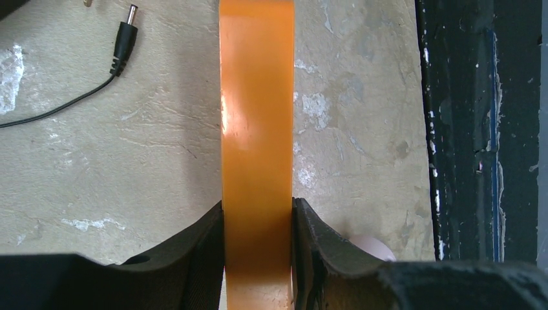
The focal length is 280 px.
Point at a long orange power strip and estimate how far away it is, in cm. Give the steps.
Position in the image: (256, 20)
Edges: (221, 154), (292, 154)
Size in the image = 292 - 221 = 71 px
True size: about 2.9 cm
Depth = focal length * true size / size in the image = 280 * 2.9 / 71 = 11.4 cm
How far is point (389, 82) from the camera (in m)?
0.195
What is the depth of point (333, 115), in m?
0.185
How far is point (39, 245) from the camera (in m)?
0.145
